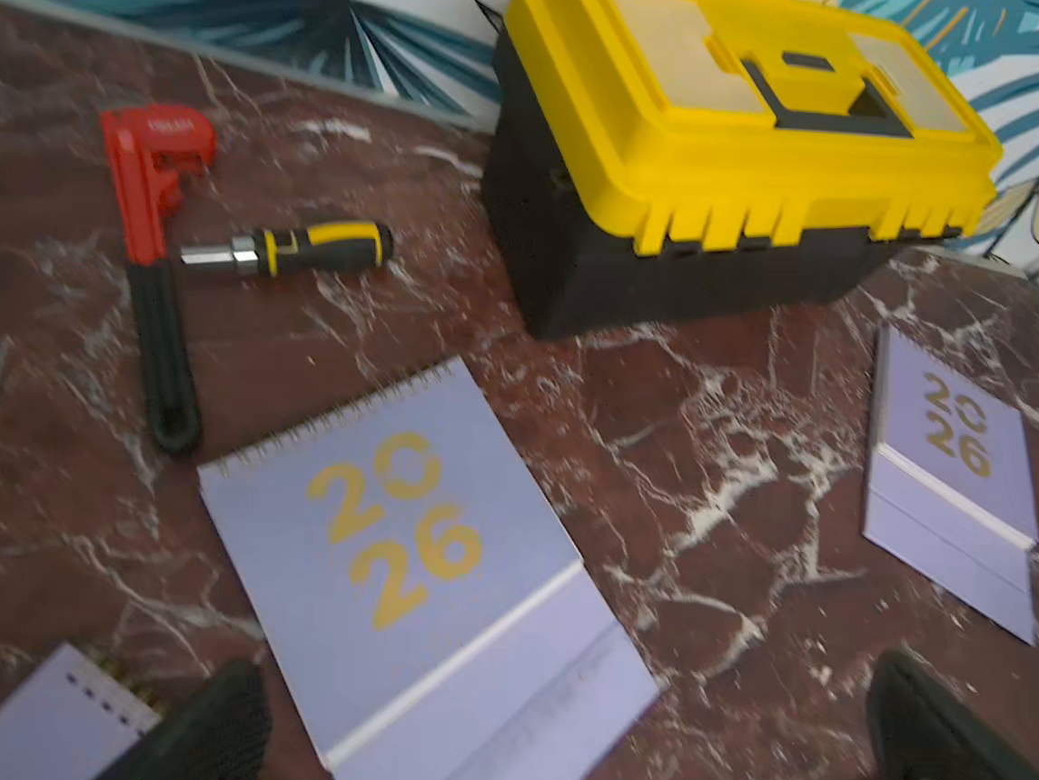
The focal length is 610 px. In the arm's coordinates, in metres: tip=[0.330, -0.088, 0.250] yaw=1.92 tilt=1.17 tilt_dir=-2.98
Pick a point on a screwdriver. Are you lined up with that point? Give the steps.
Screwdriver: pixel (344, 245)
Where the gripper would land if it went straight down: (350, 778)
Gap right in the picture ≈ -0.060 m
Gap up in the picture ≈ 0.252 m
Picture right, in the arm's axes = (cos(yaw), sin(yaw)) = (cos(1.92), sin(1.92)) = (-0.342, 0.940)
Picture up, in the arm's axes = (-sin(yaw), cos(yaw)) = (-0.940, -0.342)
Move = gap right * picture right + gap up * picture up = -0.060 * (-0.342, 0.940) + 0.252 * (-0.940, -0.342) = (-0.216, -0.143) m
New position = tip + move = (0.330, -0.088) + (-0.216, -0.143) = (0.114, -0.231) m
Distance to move = sqrt((-0.216)^2 + (-0.143)^2) = 0.259 m
Lined up (within 0.02 m)? 0.259 >= 0.02, so no
